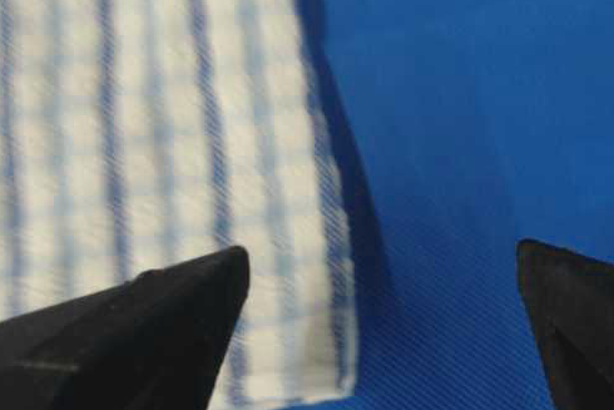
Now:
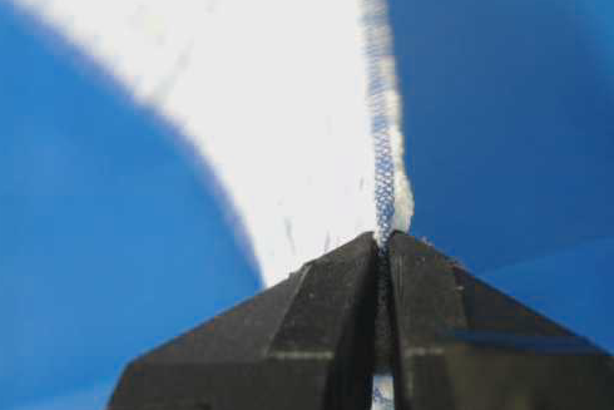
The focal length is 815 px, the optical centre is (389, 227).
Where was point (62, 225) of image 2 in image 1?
out of view
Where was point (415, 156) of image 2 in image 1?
out of view
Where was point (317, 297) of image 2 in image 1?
on the gripper
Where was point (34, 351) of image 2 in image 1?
out of view
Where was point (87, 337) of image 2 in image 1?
out of view
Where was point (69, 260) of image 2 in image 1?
out of view
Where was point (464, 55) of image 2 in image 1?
out of view
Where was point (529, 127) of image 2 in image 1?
out of view
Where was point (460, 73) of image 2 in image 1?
out of view
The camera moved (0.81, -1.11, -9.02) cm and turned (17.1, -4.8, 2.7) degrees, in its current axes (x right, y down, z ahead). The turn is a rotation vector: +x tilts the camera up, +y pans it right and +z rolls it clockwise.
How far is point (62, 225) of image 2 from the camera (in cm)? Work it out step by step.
In image 1: out of view, so can't triangulate
Depth: about 34.0 cm
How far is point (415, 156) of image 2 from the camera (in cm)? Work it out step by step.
In image 1: out of view, so can't triangulate
Depth: about 33.3 cm
